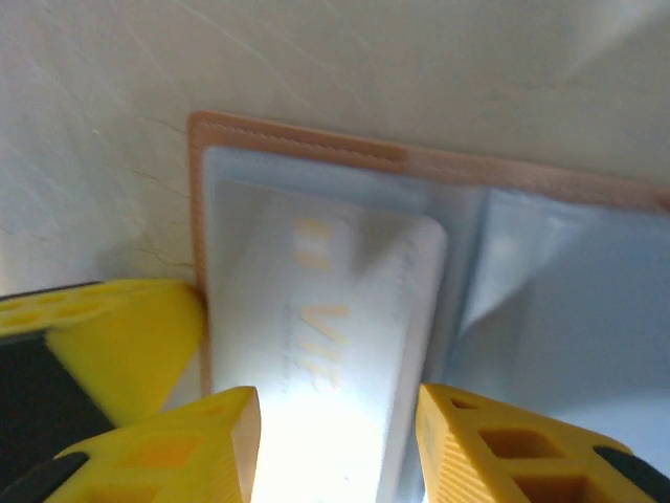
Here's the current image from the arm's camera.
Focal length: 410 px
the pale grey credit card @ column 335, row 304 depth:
4.1 in.
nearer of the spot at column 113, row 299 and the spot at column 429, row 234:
The spot at column 429, row 234.
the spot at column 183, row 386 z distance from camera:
5.9 in.
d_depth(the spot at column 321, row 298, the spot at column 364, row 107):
0.8 in.
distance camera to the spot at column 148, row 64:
4.1 in.
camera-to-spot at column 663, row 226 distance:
2.8 in.
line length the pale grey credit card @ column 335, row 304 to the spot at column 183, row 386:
3.2 in.
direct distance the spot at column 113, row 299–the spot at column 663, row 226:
5.0 in.
